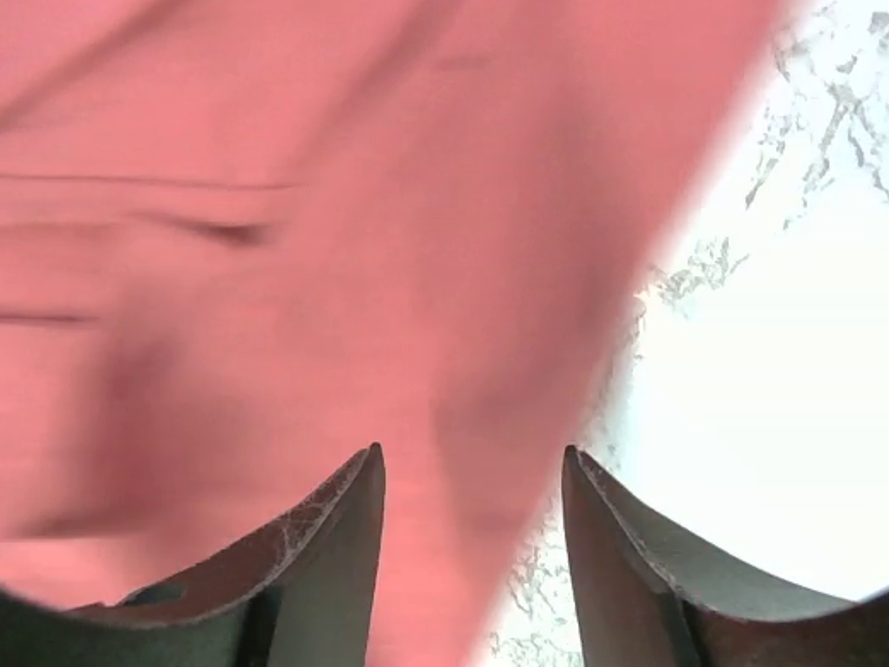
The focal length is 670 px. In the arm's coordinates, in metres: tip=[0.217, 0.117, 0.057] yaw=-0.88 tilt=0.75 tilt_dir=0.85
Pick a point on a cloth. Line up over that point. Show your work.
Cloth: at (275, 217)
Where the gripper would land: (497, 424)
Offset right in the image ≈ -0.065 m
Offset up in the image ≈ 0.061 m
Image right, in the arm's axes = (cos(yaw), sin(yaw)) = (cos(-0.88), sin(-0.88)) = (0.637, -0.771)
Image up, in the arm's axes = (-sin(yaw), cos(yaw)) = (0.771, 0.637)
Move = offset right × image right + offset up × image up = -0.065 × (0.637, -0.771) + 0.061 × (0.771, 0.637) = (0.006, 0.089) m
Target = tip + move = (0.217, 0.117) + (0.006, 0.089) = (0.223, 0.206) m
Distance to move = √(0.006² + 0.089²) = 0.089 m
Already lined up (within 0.02 m)? 0.089 ≥ 0.02, so no
